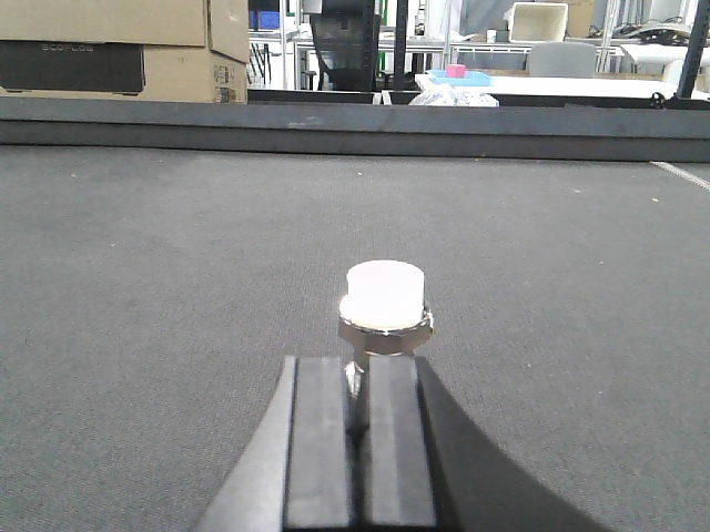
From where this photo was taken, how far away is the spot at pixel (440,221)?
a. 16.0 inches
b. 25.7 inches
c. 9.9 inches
b. 25.7 inches

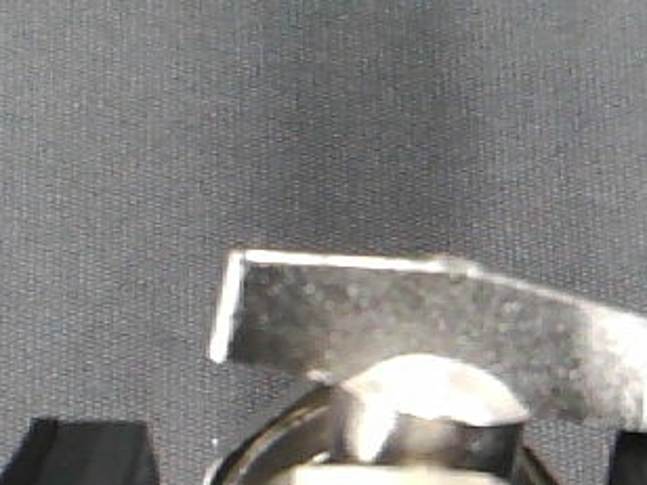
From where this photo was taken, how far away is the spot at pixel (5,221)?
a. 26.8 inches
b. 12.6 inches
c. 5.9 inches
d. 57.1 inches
b. 12.6 inches

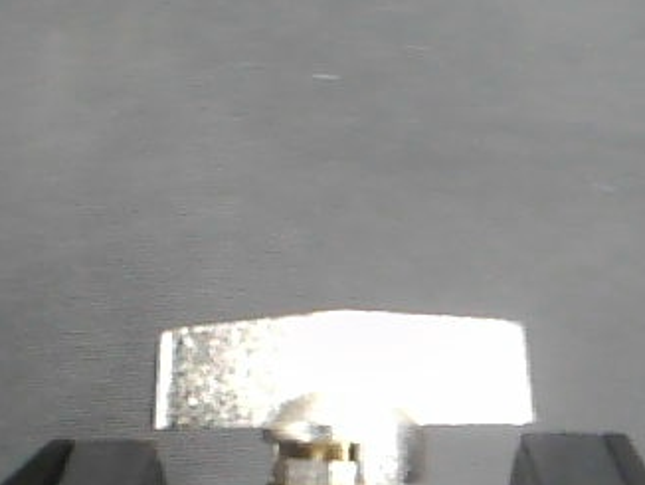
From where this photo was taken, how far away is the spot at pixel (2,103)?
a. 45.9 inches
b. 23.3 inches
b. 23.3 inches

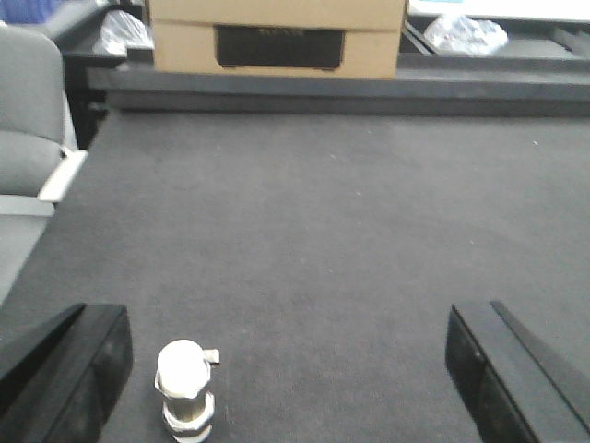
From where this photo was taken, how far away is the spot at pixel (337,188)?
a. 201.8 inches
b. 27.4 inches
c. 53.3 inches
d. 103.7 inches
b. 27.4 inches

